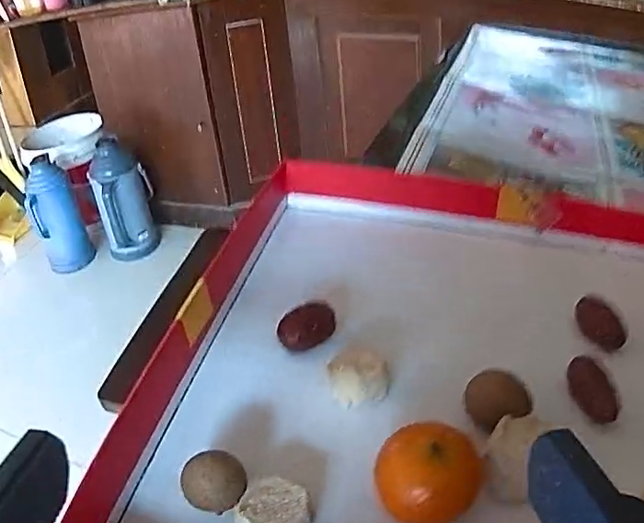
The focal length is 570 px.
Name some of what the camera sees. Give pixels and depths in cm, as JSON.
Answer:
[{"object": "brown round fruit", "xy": [212, 482], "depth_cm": 17.7}, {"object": "red tray", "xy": [155, 455], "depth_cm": 19.7}, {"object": "orange", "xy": [429, 473], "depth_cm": 15.9}]

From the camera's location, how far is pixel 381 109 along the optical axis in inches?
59.32

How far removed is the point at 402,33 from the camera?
1360mm

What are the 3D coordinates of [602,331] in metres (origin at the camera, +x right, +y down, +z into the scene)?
(0.128, 0.031, 0.234)

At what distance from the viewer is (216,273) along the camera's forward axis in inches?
9.75

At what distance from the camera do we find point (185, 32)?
4.441 ft

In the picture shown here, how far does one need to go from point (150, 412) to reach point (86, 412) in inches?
45.15

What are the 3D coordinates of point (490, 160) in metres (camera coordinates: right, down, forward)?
(0.123, -0.074, 0.396)

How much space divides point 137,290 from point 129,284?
47mm

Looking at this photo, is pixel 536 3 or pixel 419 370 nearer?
pixel 419 370

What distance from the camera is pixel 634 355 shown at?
232 millimetres

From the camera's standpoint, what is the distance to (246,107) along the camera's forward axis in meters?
1.53

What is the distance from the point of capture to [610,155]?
0.41 metres

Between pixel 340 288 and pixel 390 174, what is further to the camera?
pixel 390 174

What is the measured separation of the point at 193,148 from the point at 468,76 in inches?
45.93

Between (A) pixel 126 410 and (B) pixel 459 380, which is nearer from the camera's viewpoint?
(A) pixel 126 410

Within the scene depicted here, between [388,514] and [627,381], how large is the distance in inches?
4.91

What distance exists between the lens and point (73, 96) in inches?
75.54
